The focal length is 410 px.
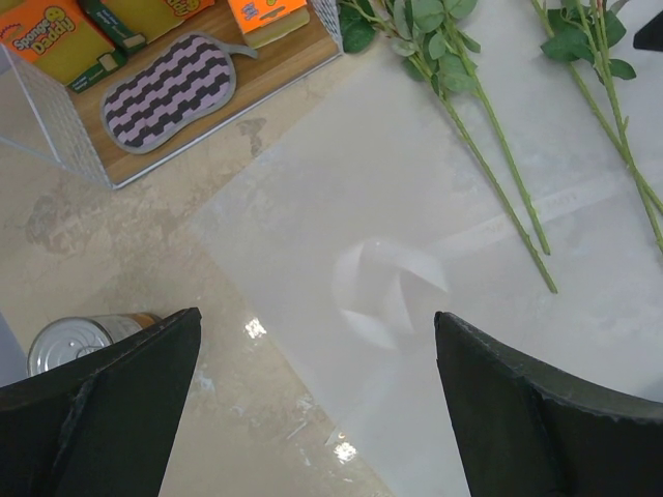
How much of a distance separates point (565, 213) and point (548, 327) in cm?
11.7

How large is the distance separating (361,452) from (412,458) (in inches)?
2.02

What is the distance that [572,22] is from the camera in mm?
402

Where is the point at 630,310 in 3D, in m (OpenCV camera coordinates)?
(0.289, 0.058, 0.396)

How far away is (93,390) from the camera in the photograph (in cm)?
8.2

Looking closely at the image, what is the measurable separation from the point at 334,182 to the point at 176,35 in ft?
0.812

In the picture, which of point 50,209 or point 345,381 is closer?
point 345,381

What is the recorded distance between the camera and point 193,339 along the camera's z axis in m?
0.140

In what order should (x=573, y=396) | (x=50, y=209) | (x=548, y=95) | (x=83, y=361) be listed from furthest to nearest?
(x=50, y=209) → (x=548, y=95) → (x=83, y=361) → (x=573, y=396)

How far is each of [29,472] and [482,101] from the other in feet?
1.517

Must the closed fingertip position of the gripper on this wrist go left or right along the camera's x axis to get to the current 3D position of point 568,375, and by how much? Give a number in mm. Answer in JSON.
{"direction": "right", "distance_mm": 59}

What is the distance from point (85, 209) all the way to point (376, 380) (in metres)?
0.375

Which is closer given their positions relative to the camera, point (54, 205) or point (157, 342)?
point (157, 342)

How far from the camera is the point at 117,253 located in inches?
17.57

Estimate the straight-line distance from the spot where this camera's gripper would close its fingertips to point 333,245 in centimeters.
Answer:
28.0

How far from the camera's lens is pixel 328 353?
1.359 feet

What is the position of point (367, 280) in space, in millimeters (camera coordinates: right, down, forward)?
(30, 29, 418)

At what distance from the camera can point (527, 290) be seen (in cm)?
40.6

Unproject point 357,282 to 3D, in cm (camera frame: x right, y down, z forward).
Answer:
(2.0, 3.1, 41.9)

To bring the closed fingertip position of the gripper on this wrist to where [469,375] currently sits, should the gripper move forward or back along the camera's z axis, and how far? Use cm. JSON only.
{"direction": "back", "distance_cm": 3.8}

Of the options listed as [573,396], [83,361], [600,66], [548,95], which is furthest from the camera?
[548,95]

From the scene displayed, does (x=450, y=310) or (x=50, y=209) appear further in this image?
(x=50, y=209)

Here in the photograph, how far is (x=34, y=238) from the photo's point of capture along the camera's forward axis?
457mm

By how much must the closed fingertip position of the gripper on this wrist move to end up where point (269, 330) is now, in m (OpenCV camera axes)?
(-0.063, 0.058, 0.274)

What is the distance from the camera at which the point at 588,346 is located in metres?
0.395

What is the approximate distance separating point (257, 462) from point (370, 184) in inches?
12.20

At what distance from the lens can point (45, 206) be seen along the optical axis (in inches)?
18.10
